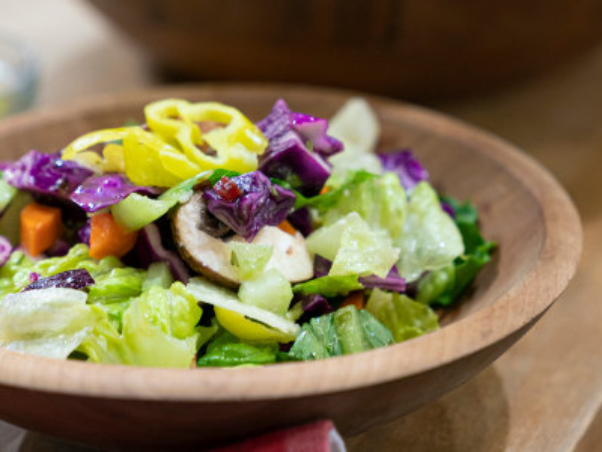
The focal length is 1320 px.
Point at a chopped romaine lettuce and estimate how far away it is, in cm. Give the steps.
Position in the image: (240, 308)
Endpoints: (187, 285), (295, 333)
Apparent size = √((295 − 187)² + (333 − 285)²) = 118 px
True size ≈ 3.5 cm
Distance = focal length × true size / apparent size = 1320 × 3.5 / 118 = 39.2 cm
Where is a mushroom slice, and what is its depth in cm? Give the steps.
Position in the image: (220, 252)
Endpoints: (172, 231), (312, 265)
Apparent size = √((312 − 172)² + (265 − 231)²) = 144 px
True size ≈ 4.4 cm
Distance = focal length × true size / apparent size = 1320 × 4.4 / 144 = 40.3 cm
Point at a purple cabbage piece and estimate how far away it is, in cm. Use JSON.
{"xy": [44, 174], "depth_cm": 43.3}
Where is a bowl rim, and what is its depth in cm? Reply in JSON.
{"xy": [200, 378], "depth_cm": 34.2}
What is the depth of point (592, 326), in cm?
49.2
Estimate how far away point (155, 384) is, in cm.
34.2
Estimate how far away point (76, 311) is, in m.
0.385
